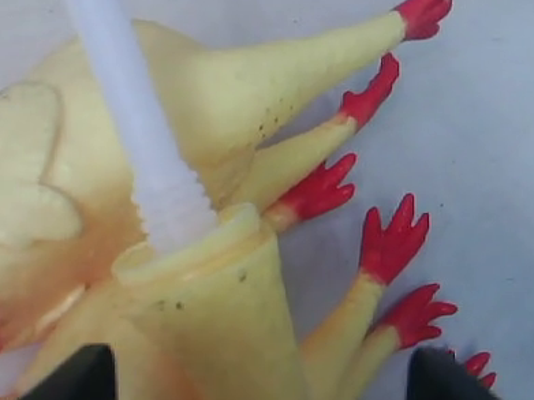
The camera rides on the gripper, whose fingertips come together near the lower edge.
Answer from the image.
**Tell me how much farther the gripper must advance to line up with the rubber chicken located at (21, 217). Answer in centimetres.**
5.5 cm

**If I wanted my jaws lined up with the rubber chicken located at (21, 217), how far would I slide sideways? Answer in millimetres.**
left: 60 mm

